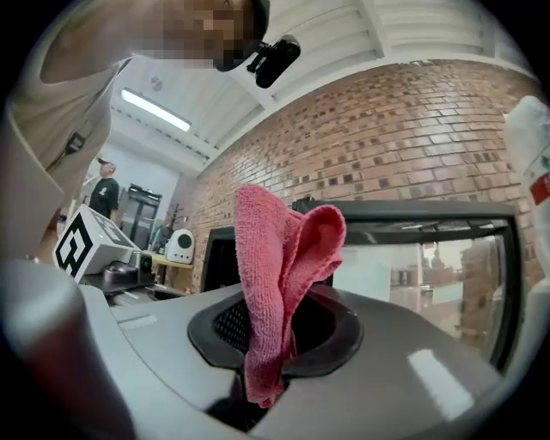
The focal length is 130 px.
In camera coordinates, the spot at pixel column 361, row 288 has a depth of 4.6 inches.
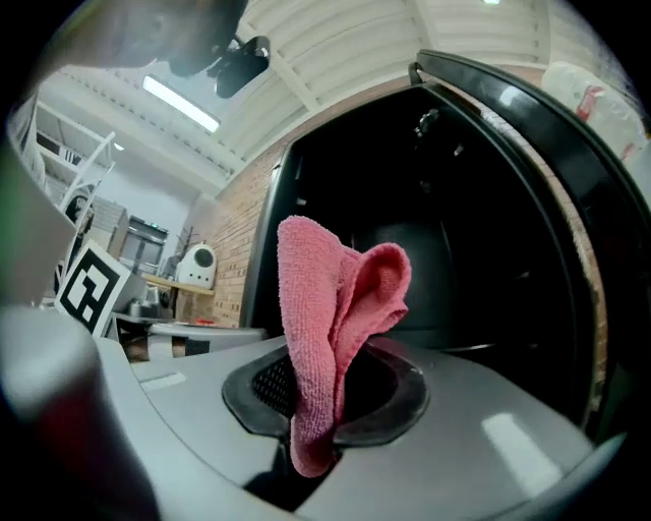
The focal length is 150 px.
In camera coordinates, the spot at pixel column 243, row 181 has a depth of 64.6 inches.
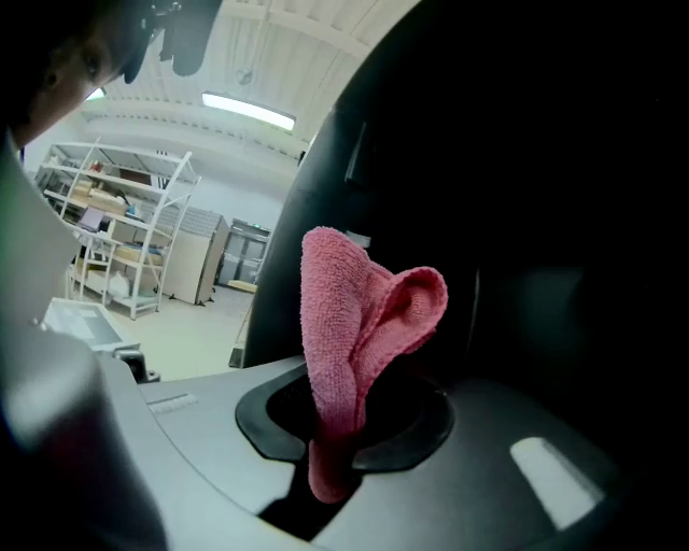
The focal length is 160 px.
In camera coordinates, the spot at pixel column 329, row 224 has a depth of 4.8 inches.
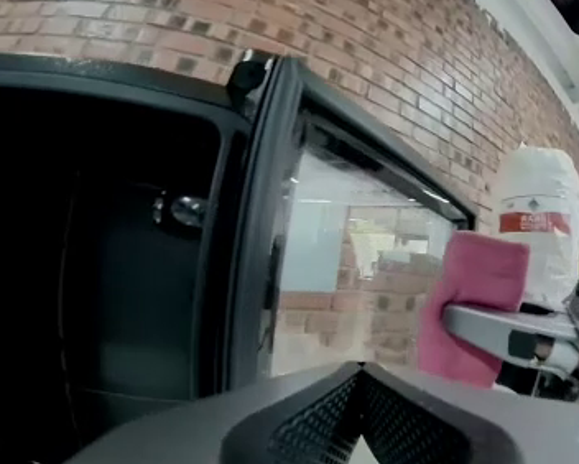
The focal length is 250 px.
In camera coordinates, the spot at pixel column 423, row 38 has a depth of 27.3 inches.
